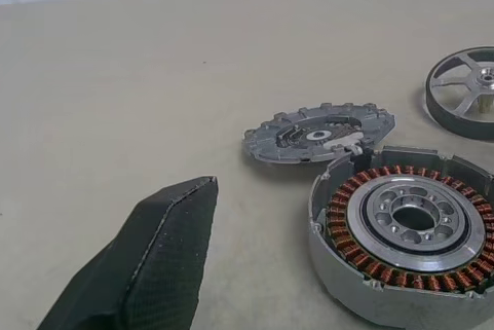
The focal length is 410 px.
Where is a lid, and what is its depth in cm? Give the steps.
Pixel: (319, 134)
Endpoints: (245, 149), (394, 117)
Span in the image = √((394 - 245)² + (149 - 117)²) = 152 px
Actual span ≈ 7.4 cm
Depth = focal length × actual span / span in the image = 410 × 7.4 / 152 = 20.0 cm
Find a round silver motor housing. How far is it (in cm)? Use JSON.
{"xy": [415, 310], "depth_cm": 11.6}
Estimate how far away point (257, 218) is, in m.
0.168
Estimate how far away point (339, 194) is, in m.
0.155
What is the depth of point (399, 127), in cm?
22.4
